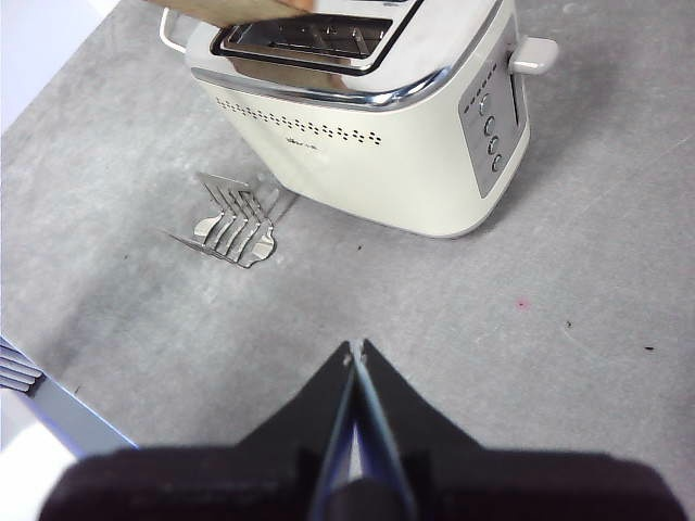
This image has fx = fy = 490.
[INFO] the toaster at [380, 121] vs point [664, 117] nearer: The toaster at [380, 121].
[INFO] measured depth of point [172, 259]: 21.9 in.
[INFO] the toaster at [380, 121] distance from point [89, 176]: 21.7 in.
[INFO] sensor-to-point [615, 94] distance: 17.6 in.
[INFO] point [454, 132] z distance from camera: 12.7 in.
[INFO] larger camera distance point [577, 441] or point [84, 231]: Point [84, 231].
